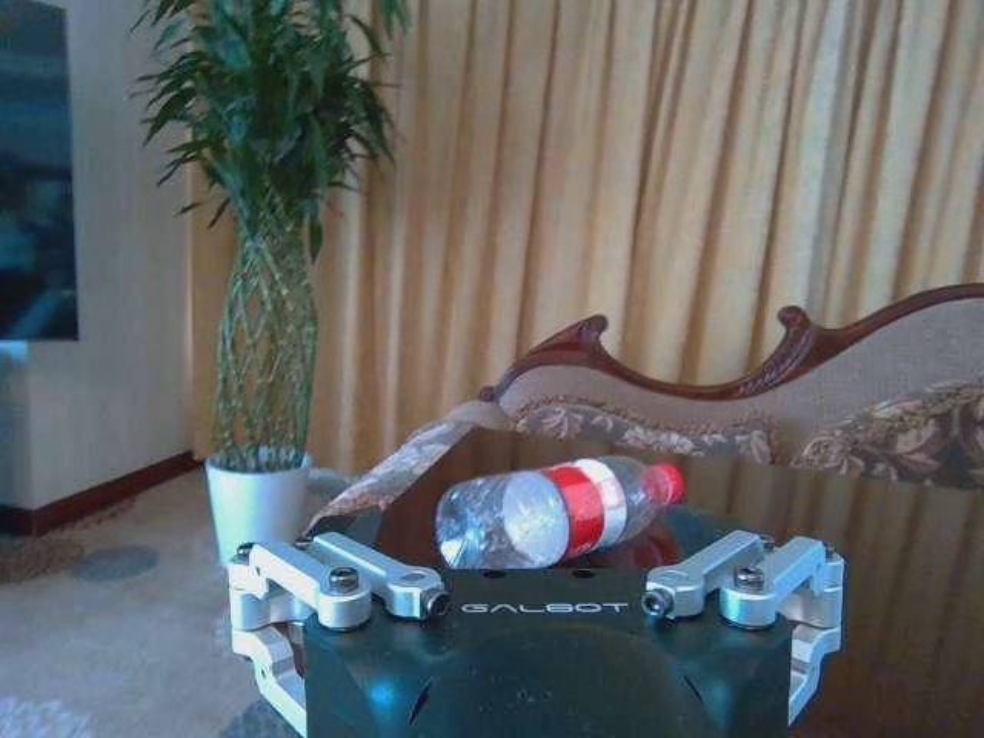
Input: Width of the bottle greater than 10 centimeters? Yes or no?
Output: No
